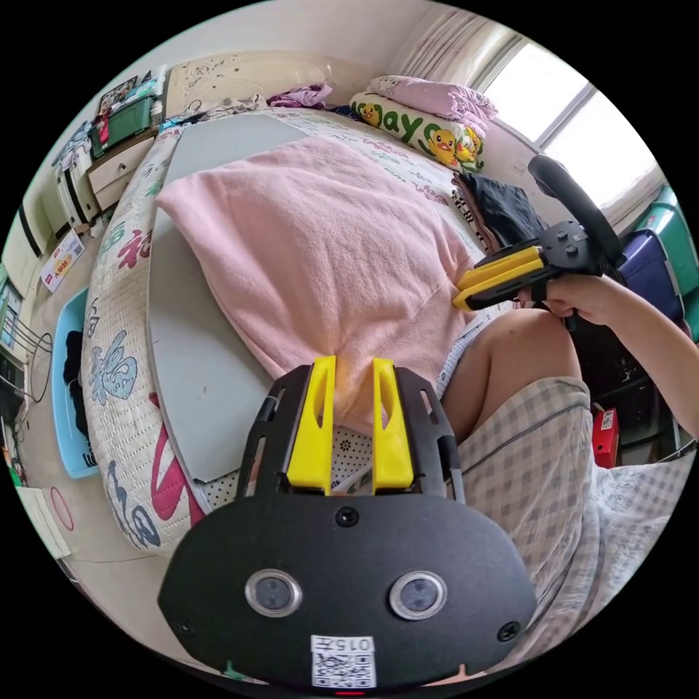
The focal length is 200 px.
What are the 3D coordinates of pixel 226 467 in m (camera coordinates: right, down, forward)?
(-0.104, 0.091, 0.136)

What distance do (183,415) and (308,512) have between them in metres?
0.161

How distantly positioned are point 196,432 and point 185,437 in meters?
0.013

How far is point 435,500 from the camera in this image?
0.048 metres

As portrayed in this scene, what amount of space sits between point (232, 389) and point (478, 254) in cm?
56.8

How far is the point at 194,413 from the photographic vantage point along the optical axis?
0.140 metres

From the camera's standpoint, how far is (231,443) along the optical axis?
0.143 m

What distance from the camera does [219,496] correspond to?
12.5cm

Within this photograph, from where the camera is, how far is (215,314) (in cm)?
16.2

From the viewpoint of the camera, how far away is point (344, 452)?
0.583 feet

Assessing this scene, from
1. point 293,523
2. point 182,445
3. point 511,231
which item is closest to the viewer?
point 293,523

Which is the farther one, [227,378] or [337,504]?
[227,378]

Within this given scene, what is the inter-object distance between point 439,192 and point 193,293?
2.447 feet

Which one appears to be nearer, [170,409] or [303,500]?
[303,500]

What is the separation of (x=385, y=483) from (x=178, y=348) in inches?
7.83

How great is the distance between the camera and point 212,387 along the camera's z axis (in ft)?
0.492

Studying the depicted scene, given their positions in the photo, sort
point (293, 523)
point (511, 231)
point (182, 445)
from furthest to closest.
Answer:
point (511, 231), point (182, 445), point (293, 523)

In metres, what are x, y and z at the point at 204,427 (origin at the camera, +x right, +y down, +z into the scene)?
(-0.124, 0.059, 0.139)

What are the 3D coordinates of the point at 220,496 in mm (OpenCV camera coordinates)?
(-109, 116, 125)

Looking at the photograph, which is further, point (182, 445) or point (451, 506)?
point (182, 445)

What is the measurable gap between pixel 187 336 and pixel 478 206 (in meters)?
0.744

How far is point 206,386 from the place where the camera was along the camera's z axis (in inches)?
5.87

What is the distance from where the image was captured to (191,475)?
122 millimetres
